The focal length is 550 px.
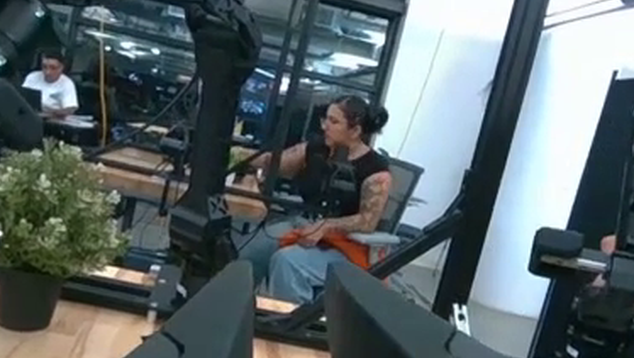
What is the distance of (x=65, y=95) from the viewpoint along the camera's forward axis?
345.8 centimetres

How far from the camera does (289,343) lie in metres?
0.772

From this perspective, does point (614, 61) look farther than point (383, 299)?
Yes

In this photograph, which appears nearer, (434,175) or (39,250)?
(39,250)

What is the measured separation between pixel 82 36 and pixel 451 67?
103.12 inches

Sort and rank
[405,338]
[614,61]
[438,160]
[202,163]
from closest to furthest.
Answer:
[405,338]
[202,163]
[614,61]
[438,160]

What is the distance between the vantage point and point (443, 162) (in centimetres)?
412.5

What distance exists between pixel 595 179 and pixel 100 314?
257.7cm

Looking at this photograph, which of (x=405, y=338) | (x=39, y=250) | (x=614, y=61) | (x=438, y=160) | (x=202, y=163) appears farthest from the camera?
(x=438, y=160)

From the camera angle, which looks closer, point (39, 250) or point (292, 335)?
point (39, 250)

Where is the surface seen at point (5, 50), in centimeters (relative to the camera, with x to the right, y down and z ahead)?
(-26.3, -11.0, 43.7)

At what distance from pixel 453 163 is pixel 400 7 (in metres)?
1.203

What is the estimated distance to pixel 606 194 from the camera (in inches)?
103.75

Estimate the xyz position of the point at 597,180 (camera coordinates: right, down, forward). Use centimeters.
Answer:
(127.7, 1.0, 271.3)

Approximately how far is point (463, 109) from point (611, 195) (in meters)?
1.623

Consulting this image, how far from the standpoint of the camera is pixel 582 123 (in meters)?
3.449

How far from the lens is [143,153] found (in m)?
2.287

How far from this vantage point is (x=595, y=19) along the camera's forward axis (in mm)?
3435

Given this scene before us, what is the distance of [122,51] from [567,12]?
9.231 ft

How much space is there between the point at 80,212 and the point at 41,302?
0.124m

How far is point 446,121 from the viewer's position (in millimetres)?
4113

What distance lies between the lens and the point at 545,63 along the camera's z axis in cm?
360.5

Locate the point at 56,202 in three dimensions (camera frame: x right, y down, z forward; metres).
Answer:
(-0.276, 0.025, 0.552)
